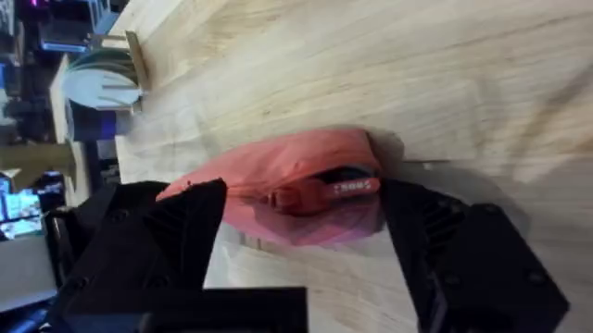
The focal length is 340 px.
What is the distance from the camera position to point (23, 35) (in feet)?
15.157

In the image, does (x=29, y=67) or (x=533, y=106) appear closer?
(x=533, y=106)

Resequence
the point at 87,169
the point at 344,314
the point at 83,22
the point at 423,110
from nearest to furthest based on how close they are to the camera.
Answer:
the point at 423,110
the point at 344,314
the point at 87,169
the point at 83,22

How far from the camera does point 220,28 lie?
1.262ft

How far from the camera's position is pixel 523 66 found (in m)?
0.169

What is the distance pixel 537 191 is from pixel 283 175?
0.463ft

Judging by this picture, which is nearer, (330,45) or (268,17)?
(330,45)

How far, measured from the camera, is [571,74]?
0.155 m

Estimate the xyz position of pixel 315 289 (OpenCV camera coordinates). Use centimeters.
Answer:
(1.4, 11.9, 31.3)

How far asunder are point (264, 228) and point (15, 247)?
0.246m

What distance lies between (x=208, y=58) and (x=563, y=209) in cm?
37.7

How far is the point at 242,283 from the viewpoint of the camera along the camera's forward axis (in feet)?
1.368

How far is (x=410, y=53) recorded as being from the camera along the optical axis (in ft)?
0.701

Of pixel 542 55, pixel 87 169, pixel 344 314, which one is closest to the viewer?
pixel 542 55

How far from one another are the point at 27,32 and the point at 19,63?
43.2 cm

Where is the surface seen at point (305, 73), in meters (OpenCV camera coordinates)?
(0.004, -0.075, 0.288)

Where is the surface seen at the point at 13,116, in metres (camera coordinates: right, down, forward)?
(-4.002, -0.637, 4.712)

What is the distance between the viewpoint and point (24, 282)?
0.291 m

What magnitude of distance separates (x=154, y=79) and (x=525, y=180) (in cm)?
55.2

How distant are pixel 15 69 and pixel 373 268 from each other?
609.7 cm

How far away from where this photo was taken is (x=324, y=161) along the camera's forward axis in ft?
0.714

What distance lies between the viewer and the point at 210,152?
0.439 m

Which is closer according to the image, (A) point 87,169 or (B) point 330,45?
(B) point 330,45
